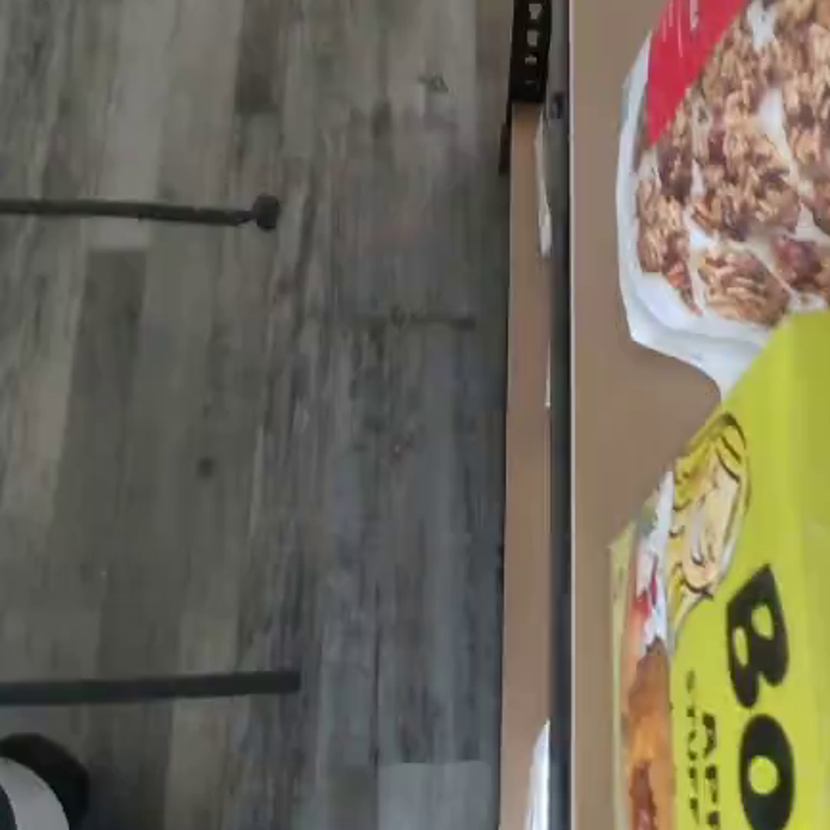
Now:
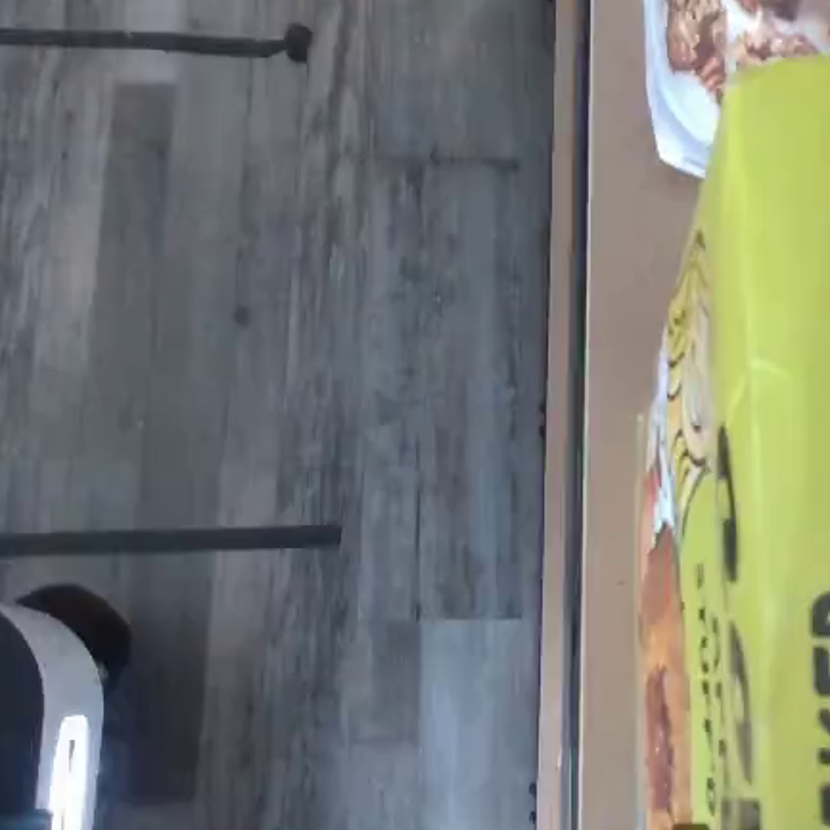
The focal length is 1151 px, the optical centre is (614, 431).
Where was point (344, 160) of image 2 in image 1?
[309, 319]
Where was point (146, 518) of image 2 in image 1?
[106, 668]
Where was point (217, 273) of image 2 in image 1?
[184, 426]
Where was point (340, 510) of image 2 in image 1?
[299, 656]
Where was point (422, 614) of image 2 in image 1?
[380, 758]
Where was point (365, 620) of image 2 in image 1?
[323, 766]
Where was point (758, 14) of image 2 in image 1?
[715, 235]
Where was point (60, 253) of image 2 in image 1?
[30, 410]
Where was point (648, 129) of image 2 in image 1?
[622, 316]
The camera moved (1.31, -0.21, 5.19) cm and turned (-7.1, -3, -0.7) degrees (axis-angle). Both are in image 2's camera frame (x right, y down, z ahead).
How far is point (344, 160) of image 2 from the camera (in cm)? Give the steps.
Match in image 1: (309, 319)
Lens distortion: small
With the camera's turn undone = (309, 319) rotated by (7.1, 3, 0.7) degrees = (370, 171)
Parallax in x = 370 - 344 = 26 px
Pixels from centre = 370 - 614 = -244 px
Depth = (focal length * move right - pixels from centre * move ahead) / parallax = (1151 * 1.31 - (-244) * 5.19) / 26 = (1507.81 - (-1266.36)) / 26 = 2774.17 / 26 = 106.7 cm
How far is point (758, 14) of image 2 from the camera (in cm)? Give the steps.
Match in image 1: (715, 235)
Lens distortion: small
With the camera's turn undone = (715, 235) rotated by (7.1, 3, 0.7) degrees = (783, 84)
Parallax in y = 84 - 14 = 70 px
Pixels from centre = 84 - 431 = -347 px
Depth = (focal length * move down - pixels from centre * move ahead) / parallax = (1151 * (-0.21) - (-347) * 5.19) / 70 = (-241.71 - (-1800.93)) / 70 = 1559.22 / 70 = 22.3 cm
